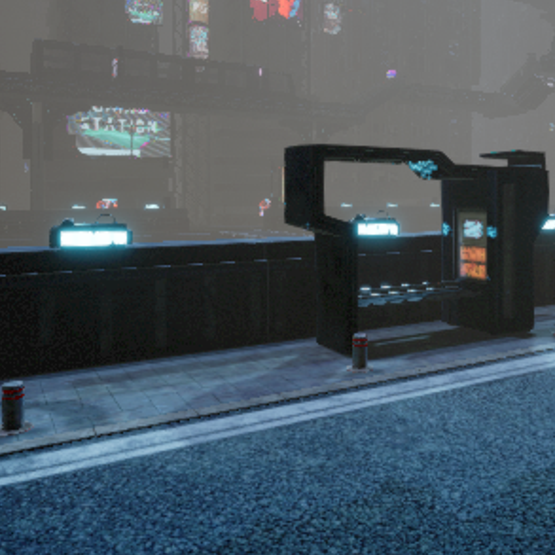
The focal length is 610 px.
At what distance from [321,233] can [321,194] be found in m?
1.23

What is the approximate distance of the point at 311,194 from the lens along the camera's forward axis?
34.3 ft

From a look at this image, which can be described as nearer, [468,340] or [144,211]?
[468,340]

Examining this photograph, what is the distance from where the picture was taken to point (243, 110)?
5602 cm

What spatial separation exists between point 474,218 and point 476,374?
4141 mm

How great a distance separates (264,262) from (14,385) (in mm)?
5270

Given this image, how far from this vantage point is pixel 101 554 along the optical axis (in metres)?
5.46

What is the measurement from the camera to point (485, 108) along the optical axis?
70.5 metres

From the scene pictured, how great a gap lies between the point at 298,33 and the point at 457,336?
6401 cm

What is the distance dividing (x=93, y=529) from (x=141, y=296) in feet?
19.1

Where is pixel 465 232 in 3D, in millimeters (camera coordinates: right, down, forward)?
(4188, -1038, 13000)

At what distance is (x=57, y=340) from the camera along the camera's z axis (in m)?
10.8

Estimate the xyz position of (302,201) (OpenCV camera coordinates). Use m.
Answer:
(0.48, -1.40, 10.78)

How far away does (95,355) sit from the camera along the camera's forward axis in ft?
36.5

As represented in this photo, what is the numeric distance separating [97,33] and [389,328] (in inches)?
2143

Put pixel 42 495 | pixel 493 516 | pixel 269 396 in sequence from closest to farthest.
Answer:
pixel 493 516
pixel 42 495
pixel 269 396

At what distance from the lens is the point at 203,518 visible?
19.4 ft

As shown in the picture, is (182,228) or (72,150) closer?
(182,228)

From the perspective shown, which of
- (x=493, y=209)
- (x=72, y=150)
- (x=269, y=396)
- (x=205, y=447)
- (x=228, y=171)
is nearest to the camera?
(x=205, y=447)

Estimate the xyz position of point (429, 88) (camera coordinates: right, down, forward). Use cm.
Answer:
(1693, -2120, 6380)

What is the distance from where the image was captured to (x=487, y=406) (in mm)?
8361

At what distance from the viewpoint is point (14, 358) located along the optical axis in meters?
10.6

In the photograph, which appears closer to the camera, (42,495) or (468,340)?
(42,495)
